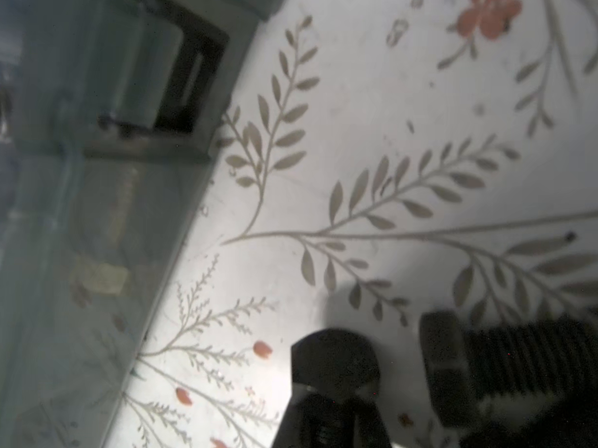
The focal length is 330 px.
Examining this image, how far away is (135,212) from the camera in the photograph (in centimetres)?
8.9

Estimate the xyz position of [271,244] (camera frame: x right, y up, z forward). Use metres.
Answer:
(-0.008, -0.006, 0.102)

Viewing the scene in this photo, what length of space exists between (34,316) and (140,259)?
0.027 m

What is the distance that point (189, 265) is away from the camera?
0.120m

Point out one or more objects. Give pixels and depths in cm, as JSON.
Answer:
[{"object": "black screw", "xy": [333, 368], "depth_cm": 8.4}]

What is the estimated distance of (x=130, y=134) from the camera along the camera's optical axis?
75 mm

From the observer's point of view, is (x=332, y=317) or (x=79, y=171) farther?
(x=332, y=317)

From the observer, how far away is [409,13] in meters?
0.075

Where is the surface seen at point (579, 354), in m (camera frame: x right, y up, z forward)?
(0.057, -0.025, 0.061)

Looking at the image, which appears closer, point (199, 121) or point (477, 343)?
point (477, 343)

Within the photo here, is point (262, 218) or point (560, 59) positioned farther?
point (262, 218)

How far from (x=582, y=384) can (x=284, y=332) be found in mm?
76

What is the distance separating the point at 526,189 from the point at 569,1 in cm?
3.6

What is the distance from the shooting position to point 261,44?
0.095 m

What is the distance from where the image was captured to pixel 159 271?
0.370ft

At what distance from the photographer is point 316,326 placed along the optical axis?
0.099 m

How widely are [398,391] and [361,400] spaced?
0.55 inches

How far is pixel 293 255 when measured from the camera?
0.326ft
